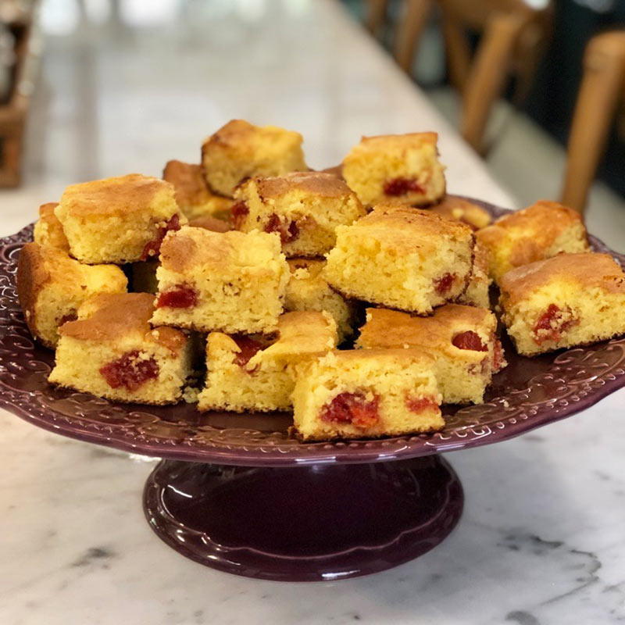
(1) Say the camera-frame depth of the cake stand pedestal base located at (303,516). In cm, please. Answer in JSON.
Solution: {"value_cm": 67.2}
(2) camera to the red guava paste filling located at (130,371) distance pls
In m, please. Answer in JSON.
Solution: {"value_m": 0.625}
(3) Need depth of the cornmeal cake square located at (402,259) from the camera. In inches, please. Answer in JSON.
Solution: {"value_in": 25.4}
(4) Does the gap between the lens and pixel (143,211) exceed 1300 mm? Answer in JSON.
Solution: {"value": false}
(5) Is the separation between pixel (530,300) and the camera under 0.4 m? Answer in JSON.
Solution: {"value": false}
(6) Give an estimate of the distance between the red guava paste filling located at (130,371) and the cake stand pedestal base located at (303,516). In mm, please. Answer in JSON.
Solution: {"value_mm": 106}
